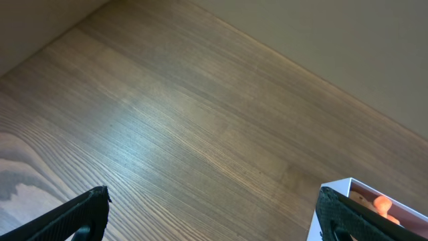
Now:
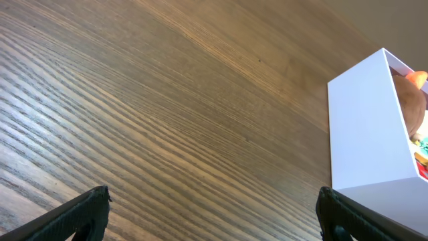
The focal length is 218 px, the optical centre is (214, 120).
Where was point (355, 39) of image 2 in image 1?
[375, 127]
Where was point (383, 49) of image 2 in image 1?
[351, 179]
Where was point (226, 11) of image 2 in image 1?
[241, 133]
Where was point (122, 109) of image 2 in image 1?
[169, 216]
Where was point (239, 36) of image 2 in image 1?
[247, 154]
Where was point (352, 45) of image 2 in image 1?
[368, 136]
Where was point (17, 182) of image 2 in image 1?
out of view
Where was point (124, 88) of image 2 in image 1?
[171, 204]
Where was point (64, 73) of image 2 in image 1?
[145, 198]
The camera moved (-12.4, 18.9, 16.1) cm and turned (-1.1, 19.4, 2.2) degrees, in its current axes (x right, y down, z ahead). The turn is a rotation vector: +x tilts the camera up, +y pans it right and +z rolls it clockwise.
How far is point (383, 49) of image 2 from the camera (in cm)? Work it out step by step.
In image 1: (351, 179)
Lens distortion: small
Without the rotation = (351, 179) rotated by (1.1, -19.4, -2.2) degrees = (265, 164)
Parallax in x = 265 − 383 = -118 px
Pixels from centre = 265 − 214 = 51 px
Depth = (focal length × move right − pixels from centre × move ahead) ÷ parallax = (218 × (-12.4) − 51 × 16.1) ÷ (-118) = (-2703.2 − 821.1) ÷ (-118) = -3524.3 ÷ (-118) = 29.9 cm
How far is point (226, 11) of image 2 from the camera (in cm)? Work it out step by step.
In image 1: (241, 133)
Lens distortion: small
Without the rotation = (241, 133) rotated by (1.1, -19.4, -2.2) degrees = (167, 129)
Parallax in y = 129 − 11 = 118 px
Pixels from centre = 129 − 120 = 9 px
Depth = (focal length × move down − pixels from centre × move ahead) ÷ parallax = (218 × 18.9 − 9 × 16.1) ÷ 118 = (4120.2 − 144.9) ÷ 118 = 3975.3 ÷ 118 = 33.7 cm
